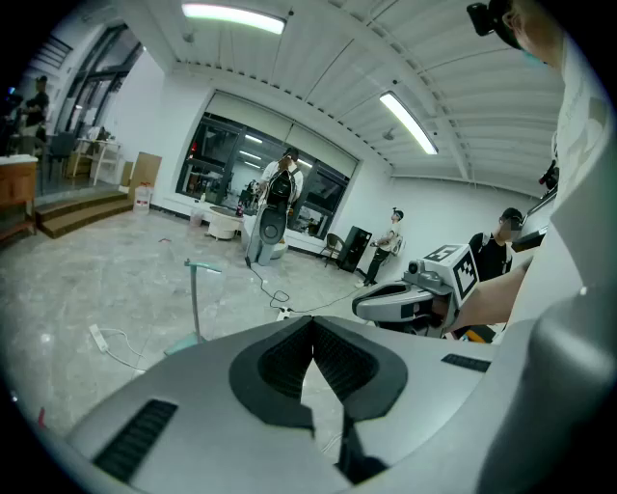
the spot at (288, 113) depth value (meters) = 2.27
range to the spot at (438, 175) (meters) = 2.10
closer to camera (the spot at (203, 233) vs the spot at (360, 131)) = spot at (203, 233)
